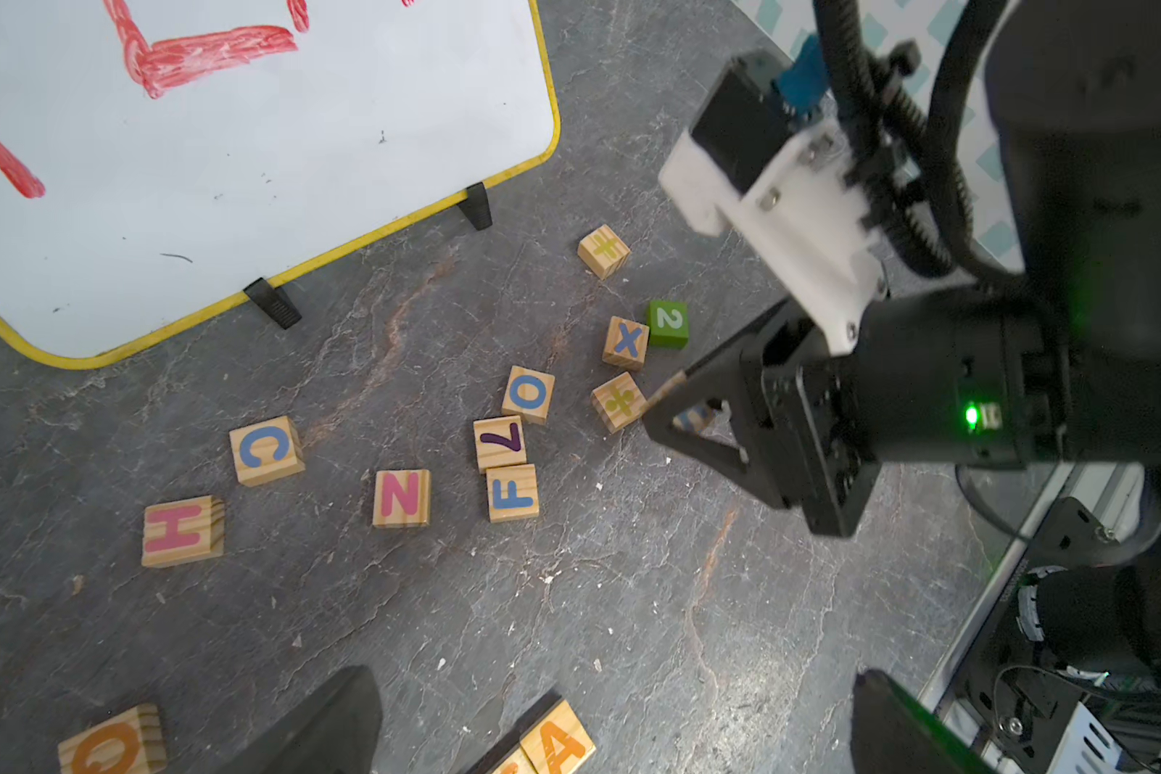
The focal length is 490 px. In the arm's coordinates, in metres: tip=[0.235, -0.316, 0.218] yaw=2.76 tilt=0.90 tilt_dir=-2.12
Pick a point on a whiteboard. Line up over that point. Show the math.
Whiteboard: pixel (325, 113)
Going straight down, the gripper lands at: (535, 665)
Offset right in the picture ≈ -0.144 m
Offset up in the picture ≈ 0.279 m
Picture right, in the arm's axes = (cos(yaw), sin(yaw)) = (cos(2.76), sin(2.76)) = (-0.928, 0.372)
Picture up, in the arm's axes = (-sin(yaw), cos(yaw)) = (-0.372, -0.928)
Move = offset right × picture right + offset up × picture up = -0.144 × (-0.928, 0.372) + 0.279 × (-0.372, -0.928) = (0.030, -0.312) m
Target = tip + move = (0.235, -0.316) + (0.030, -0.312) = (0.265, -0.628) m
Distance to move = √(0.030² + (-0.312)²) = 0.313 m
Already lined up (within 0.02 m)? 0.313 ≥ 0.02, so no
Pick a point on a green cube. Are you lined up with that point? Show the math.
Green cube: pixel (669, 328)
Going straight down, the gripper lands at: (535, 665)
Offset right in the picture ≈ 0.086 m
Offset up in the picture ≈ 0.215 m
Picture right, in the arm's axes = (cos(yaw), sin(yaw)) = (cos(2.76), sin(2.76)) = (-0.928, 0.372)
Picture up, in the arm's axes = (-sin(yaw), cos(yaw)) = (-0.372, -0.928)
Move = offset right × picture right + offset up × picture up = 0.086 × (-0.928, 0.372) + 0.215 × (-0.372, -0.928) = (-0.160, -0.168) m
Target = tip + move = (0.235, -0.316) + (-0.160, -0.168) = (0.075, -0.484) m
Distance to move = √((-0.160)² + (-0.168)²) = 0.232 m
Lined up (within 0.02 m)? 0.232 ≥ 0.02, so no
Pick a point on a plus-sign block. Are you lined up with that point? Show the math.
Plus-sign block: pixel (601, 246)
Going straight down, the gripper lands at: (535, 665)
Offset right in the picture ≈ 0.034 m
Offset up in the picture ≈ 0.277 m
Picture right, in the arm's axes = (cos(yaw), sin(yaw)) = (cos(2.76), sin(2.76)) = (-0.928, 0.372)
Picture up, in the arm's axes = (-sin(yaw), cos(yaw)) = (-0.372, -0.928)
Move = offset right × picture right + offset up × picture up = 0.034 × (-0.928, 0.372) + 0.277 × (-0.372, -0.928) = (-0.135, -0.244) m
Target = tip + move = (0.235, -0.316) + (-0.135, -0.244) = (0.100, -0.560) m
Distance to move = √((-0.135)² + (-0.244)²) = 0.279 m
Lined up (within 0.02 m)? 0.279 ≥ 0.02, so no
